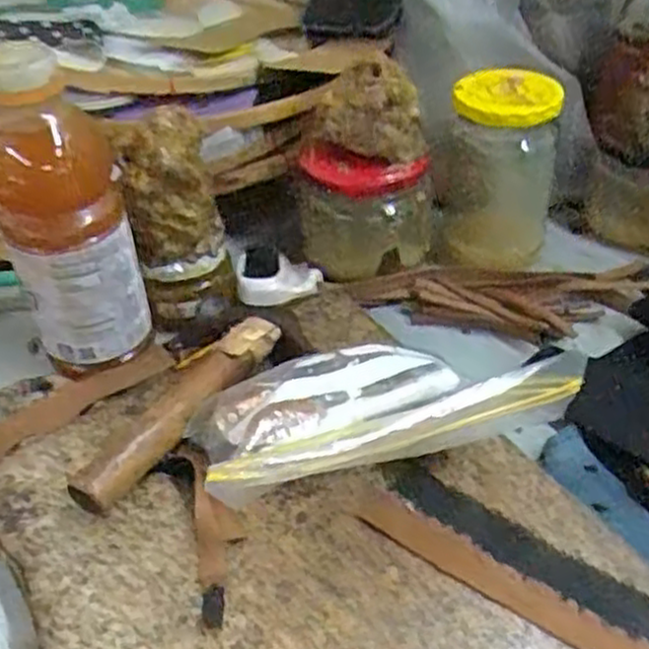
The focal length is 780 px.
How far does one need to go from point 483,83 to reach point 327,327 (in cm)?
19.6

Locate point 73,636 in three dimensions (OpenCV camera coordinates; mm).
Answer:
(-114, 141, 344)

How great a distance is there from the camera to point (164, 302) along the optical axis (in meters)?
0.537

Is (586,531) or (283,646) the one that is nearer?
(283,646)

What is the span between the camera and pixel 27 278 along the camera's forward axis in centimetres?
46.9

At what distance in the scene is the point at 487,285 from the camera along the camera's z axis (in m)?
0.549

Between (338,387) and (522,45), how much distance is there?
0.354 meters

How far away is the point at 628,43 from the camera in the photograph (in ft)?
2.002

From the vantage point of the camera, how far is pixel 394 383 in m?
0.398

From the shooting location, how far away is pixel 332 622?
34.1 cm

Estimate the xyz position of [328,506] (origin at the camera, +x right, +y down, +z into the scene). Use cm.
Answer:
(0.2, 9.3, 39.3)

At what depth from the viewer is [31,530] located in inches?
15.52

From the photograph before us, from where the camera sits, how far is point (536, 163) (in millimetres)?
543

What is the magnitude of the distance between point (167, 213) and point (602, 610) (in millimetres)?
341

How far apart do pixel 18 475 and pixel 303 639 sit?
0.188 m

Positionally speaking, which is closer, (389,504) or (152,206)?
(389,504)

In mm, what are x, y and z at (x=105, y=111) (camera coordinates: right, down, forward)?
(-157, -151, 582)

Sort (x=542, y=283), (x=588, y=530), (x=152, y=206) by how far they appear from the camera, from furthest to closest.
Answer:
(x=542, y=283) > (x=152, y=206) > (x=588, y=530)

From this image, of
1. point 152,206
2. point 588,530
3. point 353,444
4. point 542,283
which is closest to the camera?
point 353,444

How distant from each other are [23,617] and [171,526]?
8.8 centimetres

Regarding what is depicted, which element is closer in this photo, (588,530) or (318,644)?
(318,644)

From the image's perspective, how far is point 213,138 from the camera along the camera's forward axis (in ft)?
1.852

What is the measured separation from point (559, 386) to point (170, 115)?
0.968ft
